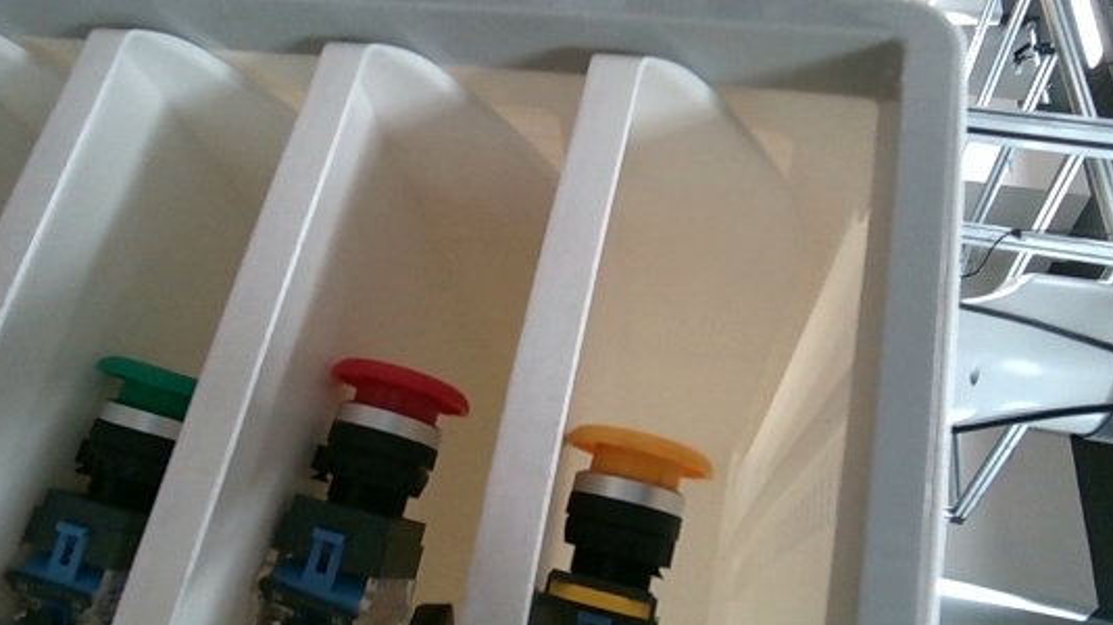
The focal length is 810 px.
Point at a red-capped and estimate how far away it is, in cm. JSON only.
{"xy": [407, 392], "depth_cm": 21.4}
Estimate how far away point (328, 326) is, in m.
0.203
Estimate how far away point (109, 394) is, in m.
0.227
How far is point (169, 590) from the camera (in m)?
0.156
